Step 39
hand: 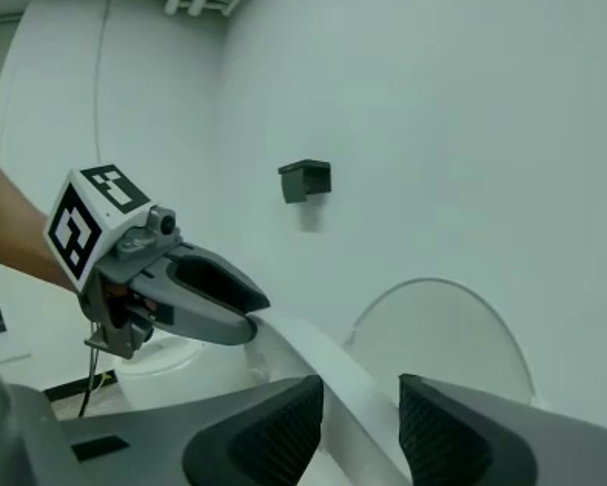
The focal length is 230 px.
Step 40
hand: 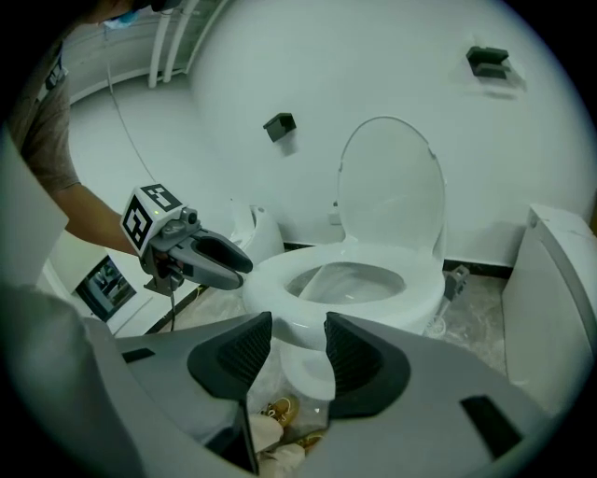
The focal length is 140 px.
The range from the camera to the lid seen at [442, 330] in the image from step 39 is 24.3 cm.
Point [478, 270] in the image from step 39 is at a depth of 44.0 cm.
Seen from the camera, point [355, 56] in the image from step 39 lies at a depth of 65.7 cm.
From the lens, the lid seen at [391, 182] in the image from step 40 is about 36.0 cm away.
